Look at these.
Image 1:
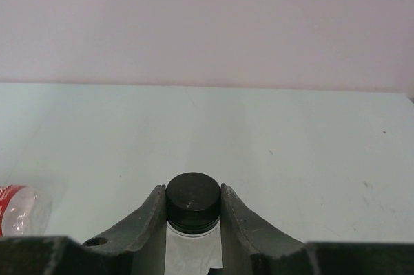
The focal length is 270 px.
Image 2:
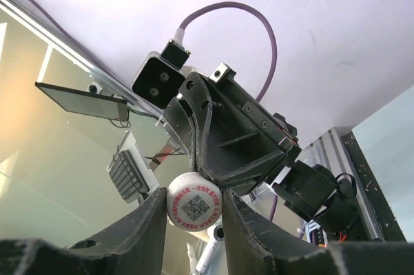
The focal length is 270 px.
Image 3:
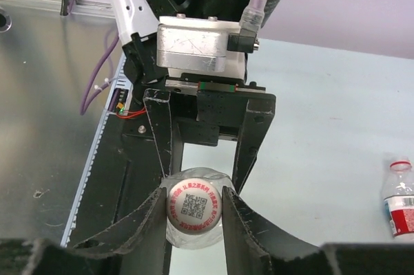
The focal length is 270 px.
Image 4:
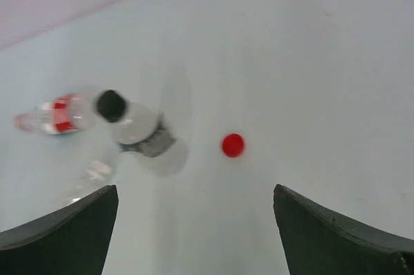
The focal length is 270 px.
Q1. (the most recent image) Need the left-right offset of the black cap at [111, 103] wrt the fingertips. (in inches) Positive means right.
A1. -3.2

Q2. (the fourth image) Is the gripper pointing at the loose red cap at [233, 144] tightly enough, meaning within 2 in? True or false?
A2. False.

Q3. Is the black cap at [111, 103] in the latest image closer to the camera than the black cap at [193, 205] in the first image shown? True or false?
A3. False.

